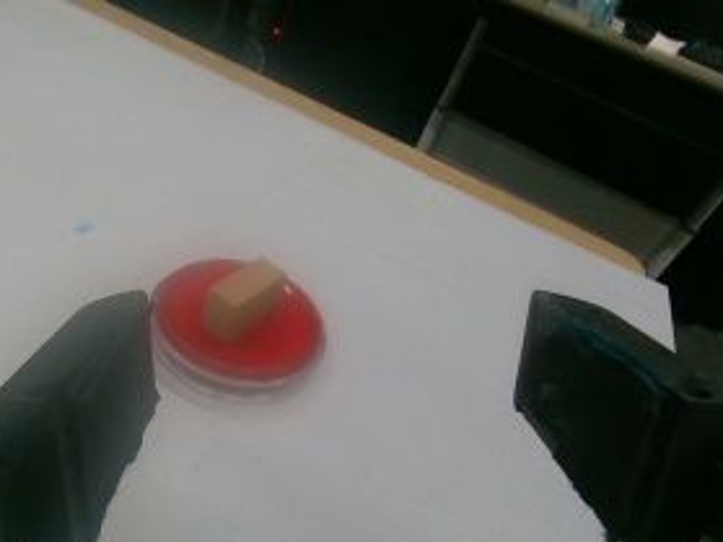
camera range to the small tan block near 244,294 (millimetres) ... 226
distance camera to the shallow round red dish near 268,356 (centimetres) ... 23.6
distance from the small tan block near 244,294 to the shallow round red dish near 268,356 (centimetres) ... 2.9
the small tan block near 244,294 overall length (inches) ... 1.5
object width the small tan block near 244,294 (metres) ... 0.023
